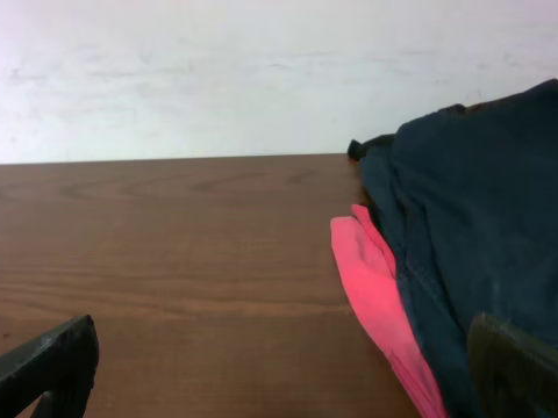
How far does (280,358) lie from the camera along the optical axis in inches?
11.33

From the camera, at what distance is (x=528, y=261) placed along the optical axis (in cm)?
30.5

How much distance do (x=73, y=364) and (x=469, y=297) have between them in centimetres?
25.3

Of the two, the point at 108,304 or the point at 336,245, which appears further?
the point at 336,245

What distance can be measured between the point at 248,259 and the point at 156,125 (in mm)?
319

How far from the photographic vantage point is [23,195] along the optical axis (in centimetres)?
53.8

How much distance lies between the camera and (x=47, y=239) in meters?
0.440

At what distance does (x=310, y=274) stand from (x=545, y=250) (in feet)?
0.669

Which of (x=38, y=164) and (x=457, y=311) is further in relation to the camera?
(x=38, y=164)

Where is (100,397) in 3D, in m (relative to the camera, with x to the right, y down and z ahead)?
(-0.127, 0.135, 0.267)

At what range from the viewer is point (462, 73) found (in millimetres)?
539

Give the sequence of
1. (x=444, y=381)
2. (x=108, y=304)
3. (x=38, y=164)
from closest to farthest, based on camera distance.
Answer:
(x=444, y=381)
(x=108, y=304)
(x=38, y=164)

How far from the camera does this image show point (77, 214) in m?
0.486

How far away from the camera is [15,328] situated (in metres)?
0.326

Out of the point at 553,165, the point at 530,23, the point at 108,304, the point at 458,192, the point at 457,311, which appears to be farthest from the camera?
the point at 530,23

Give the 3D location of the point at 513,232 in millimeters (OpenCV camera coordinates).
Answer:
(209, 21, 335)

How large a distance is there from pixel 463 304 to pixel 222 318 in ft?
0.622

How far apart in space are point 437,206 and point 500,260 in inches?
2.73

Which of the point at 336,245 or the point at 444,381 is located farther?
the point at 336,245

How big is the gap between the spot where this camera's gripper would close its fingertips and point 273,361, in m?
0.208

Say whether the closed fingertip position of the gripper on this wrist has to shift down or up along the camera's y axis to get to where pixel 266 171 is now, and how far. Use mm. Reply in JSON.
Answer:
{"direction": "up", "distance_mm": 91}

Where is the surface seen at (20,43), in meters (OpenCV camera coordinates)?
(-0.375, -0.240, 0.541)

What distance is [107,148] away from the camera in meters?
0.618

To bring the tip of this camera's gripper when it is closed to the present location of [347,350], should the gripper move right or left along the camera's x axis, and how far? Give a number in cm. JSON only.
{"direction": "right", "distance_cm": 5.3}

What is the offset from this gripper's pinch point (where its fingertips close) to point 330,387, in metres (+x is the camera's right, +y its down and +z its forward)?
(0.037, 0.091, 0.170)

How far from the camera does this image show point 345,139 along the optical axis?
59.7cm

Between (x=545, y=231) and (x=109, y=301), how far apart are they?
40.4cm
